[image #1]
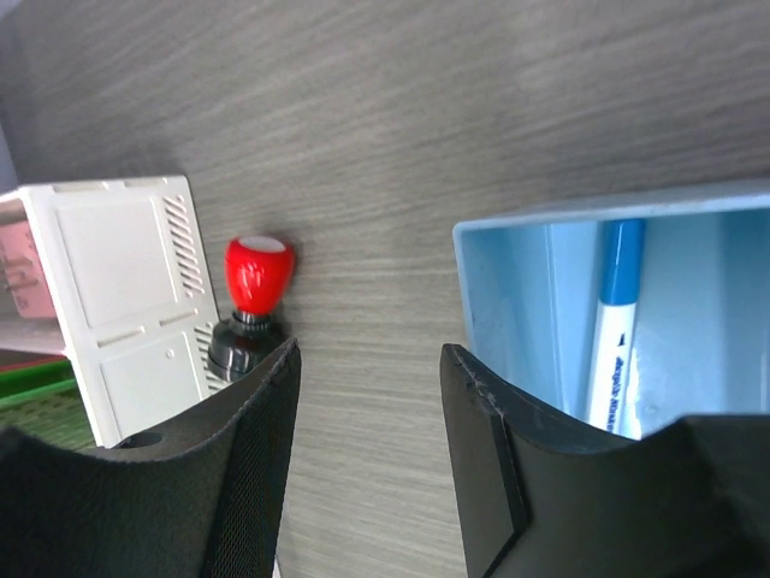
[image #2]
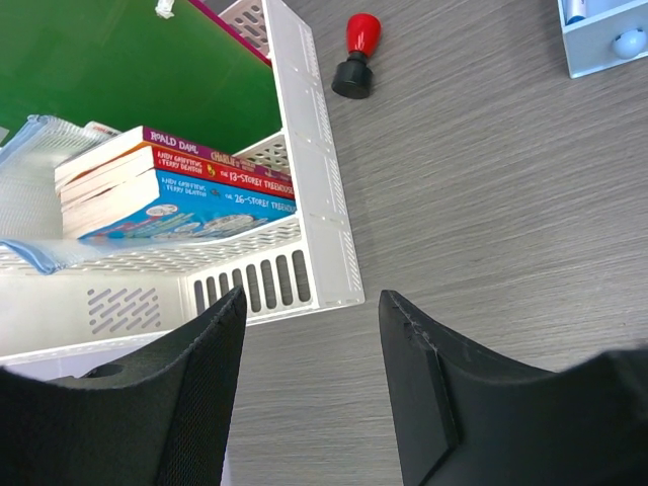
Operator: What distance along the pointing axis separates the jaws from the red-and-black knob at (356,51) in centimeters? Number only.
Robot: 32.3
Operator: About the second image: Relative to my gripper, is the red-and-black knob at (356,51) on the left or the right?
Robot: right
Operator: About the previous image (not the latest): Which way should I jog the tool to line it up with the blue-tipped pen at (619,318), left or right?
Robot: right
